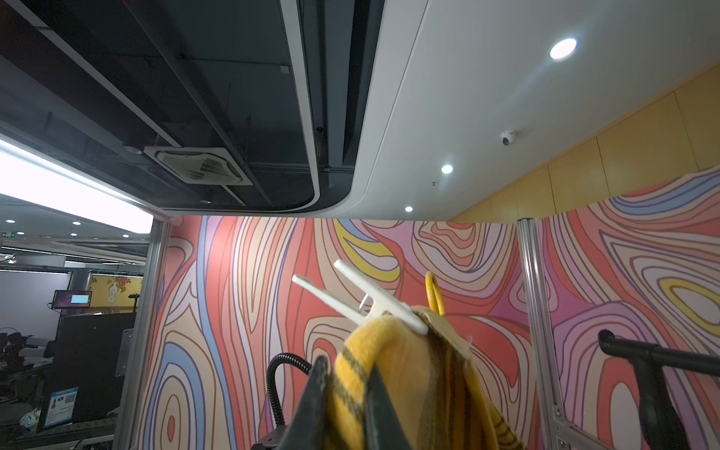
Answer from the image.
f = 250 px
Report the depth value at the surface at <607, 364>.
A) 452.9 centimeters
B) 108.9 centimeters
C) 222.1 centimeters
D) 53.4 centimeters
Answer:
D)
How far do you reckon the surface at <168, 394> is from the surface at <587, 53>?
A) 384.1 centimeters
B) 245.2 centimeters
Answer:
B)
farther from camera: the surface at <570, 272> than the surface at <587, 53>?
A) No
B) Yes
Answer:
A)
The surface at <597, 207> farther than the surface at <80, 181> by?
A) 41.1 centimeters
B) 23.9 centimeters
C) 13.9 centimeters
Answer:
C)
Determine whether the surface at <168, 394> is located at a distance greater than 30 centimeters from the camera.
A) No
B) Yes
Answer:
B)
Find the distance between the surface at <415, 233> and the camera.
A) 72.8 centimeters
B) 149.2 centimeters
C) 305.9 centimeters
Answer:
A)
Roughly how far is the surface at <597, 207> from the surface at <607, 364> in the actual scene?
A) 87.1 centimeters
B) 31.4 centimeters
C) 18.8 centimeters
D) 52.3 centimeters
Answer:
B)
